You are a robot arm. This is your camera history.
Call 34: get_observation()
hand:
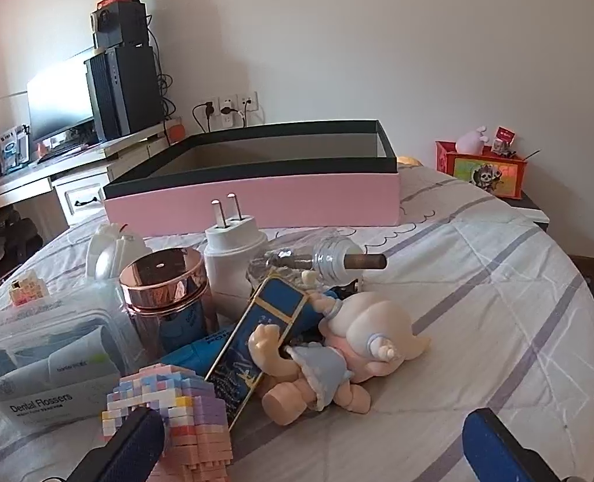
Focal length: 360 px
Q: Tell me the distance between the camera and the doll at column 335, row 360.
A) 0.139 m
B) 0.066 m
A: A) 0.139 m
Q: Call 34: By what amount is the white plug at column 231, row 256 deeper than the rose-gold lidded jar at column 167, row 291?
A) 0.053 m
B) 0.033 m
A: B) 0.033 m
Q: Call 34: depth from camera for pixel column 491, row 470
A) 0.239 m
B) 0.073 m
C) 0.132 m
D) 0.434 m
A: B) 0.073 m
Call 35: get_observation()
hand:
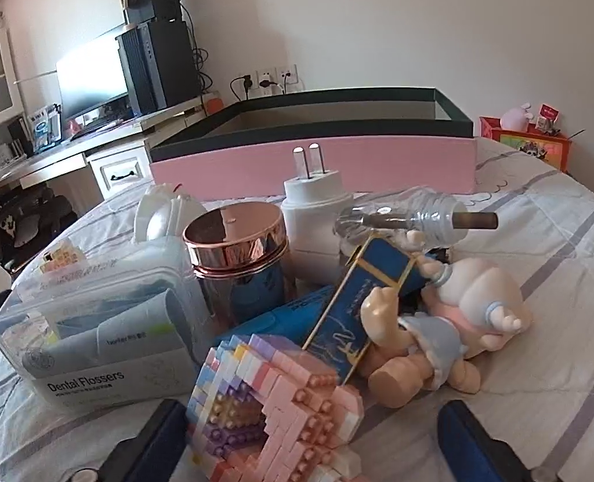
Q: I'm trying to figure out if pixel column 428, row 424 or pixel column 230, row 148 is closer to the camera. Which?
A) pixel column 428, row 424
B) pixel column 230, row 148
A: A) pixel column 428, row 424
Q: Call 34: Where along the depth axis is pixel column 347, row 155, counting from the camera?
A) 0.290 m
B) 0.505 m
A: B) 0.505 m
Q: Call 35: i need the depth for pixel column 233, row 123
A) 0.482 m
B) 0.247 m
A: A) 0.482 m
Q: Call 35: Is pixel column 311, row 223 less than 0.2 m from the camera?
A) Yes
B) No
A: A) Yes
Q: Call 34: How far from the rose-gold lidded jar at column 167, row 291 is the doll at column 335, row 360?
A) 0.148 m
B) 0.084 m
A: B) 0.084 m
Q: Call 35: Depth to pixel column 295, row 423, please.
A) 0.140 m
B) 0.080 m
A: B) 0.080 m
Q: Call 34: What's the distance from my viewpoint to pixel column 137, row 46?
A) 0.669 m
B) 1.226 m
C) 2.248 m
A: B) 1.226 m
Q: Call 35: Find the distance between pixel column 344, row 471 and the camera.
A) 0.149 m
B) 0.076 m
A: B) 0.076 m
